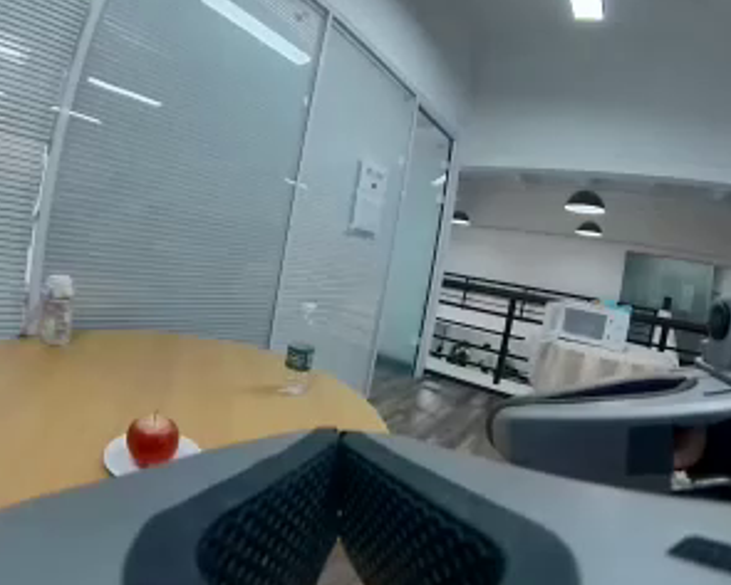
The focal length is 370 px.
Check whether the camera can see an apple. (yes/no)
yes
For the spot at pixel (382, 23) and the spot at pixel (258, 182), which is farther from the camera? Reply in plain English.
The spot at pixel (382, 23), it's more distant.
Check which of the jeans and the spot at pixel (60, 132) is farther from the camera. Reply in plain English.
The camera can't see the jeans from here.
